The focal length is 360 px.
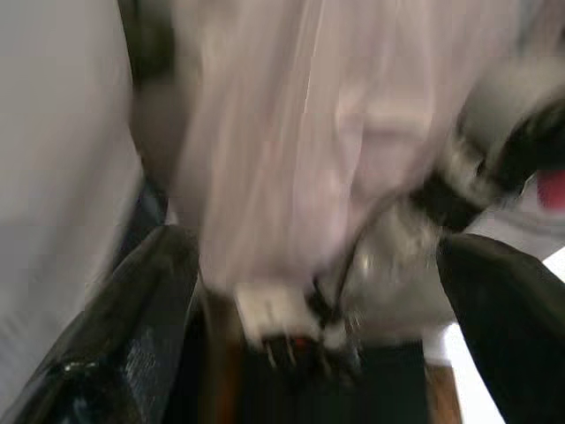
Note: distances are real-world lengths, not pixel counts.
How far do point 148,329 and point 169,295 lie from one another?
0.011 meters

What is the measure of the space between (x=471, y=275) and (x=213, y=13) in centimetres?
33.6

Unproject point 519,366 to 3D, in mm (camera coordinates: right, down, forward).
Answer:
(47, 31, 70)

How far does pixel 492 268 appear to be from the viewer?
78mm

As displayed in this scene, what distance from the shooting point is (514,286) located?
0.070 meters

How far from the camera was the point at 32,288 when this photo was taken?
252 millimetres

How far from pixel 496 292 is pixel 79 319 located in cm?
8.2

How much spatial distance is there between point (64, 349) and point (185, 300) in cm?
3.3

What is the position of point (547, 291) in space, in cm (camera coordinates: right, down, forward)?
(4.9, 1.5, 6.5)

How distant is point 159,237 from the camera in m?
0.087

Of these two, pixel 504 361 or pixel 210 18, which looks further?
pixel 210 18

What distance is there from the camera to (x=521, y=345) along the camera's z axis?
6.8cm

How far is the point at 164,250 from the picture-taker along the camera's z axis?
81 mm

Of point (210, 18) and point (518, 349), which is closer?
point (518, 349)

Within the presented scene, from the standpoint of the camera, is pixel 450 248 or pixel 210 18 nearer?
pixel 450 248

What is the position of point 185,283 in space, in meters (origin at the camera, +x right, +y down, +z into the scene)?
(-0.024, 0.018, 0.087)

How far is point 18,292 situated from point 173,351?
21.4cm

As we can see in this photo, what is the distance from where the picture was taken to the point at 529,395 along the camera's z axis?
70mm

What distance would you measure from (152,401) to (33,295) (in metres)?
0.243

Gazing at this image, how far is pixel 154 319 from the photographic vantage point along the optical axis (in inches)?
2.65

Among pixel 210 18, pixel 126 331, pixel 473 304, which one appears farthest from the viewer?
pixel 210 18

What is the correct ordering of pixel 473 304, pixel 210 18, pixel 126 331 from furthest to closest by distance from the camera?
pixel 210 18 > pixel 473 304 > pixel 126 331

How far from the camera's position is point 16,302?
0.231 meters
